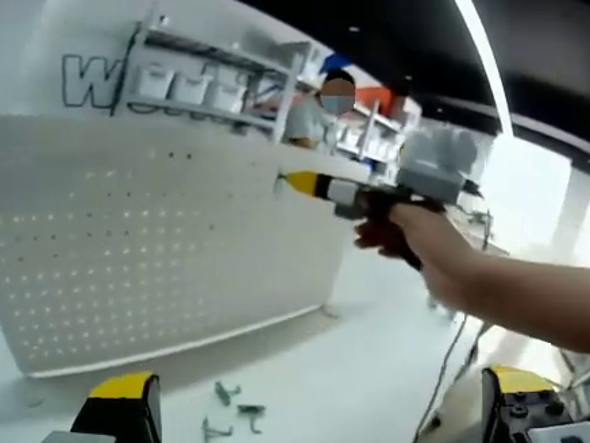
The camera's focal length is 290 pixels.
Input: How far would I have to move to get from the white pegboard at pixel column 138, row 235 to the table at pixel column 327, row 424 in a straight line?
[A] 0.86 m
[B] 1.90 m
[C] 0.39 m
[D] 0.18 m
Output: [C]
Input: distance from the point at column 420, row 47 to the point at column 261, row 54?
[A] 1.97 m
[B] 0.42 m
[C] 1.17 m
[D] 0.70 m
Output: [A]
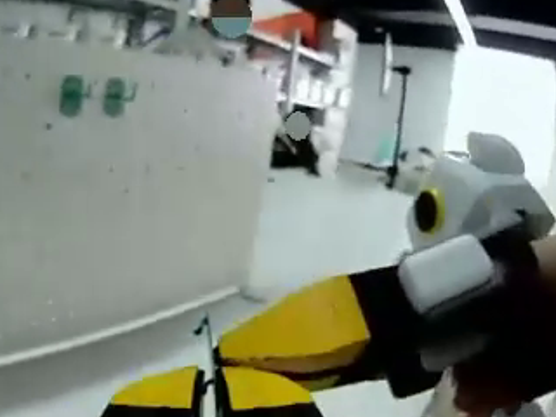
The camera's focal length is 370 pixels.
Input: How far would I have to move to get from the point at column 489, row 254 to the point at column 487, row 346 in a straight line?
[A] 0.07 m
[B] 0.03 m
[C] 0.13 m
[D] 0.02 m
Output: [B]
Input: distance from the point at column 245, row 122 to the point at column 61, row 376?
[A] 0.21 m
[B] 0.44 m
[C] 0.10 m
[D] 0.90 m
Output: [B]
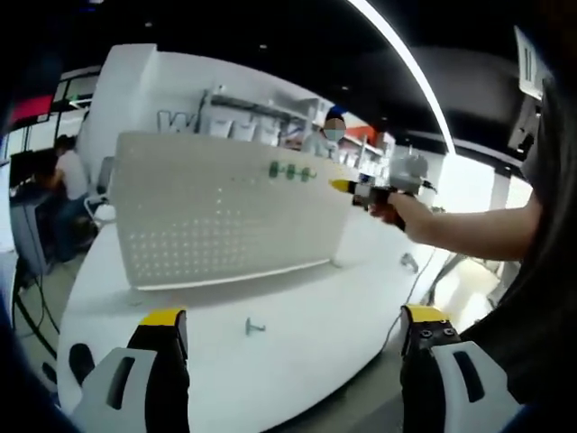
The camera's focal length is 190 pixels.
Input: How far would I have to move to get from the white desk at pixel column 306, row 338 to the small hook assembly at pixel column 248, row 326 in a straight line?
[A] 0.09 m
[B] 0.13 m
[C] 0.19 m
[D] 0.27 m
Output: [B]
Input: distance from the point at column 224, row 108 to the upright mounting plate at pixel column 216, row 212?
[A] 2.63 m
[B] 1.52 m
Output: [A]
